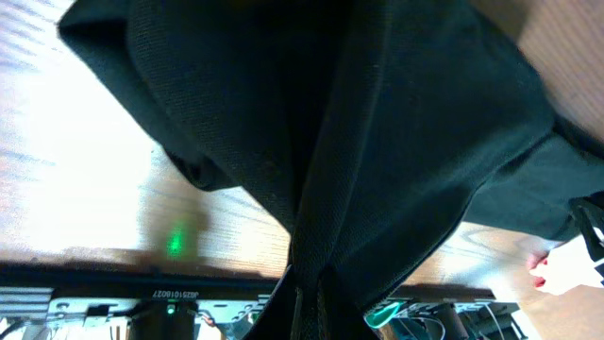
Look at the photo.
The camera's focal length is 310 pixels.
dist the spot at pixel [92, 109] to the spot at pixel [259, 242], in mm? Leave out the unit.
196
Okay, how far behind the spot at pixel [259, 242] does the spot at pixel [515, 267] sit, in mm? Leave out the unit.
285
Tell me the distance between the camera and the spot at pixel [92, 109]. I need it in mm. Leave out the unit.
171
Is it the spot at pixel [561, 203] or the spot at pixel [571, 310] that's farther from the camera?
spot at pixel [571, 310]
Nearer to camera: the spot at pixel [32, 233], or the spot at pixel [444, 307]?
spot at pixel [32, 233]
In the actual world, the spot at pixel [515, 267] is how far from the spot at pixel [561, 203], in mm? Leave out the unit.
261
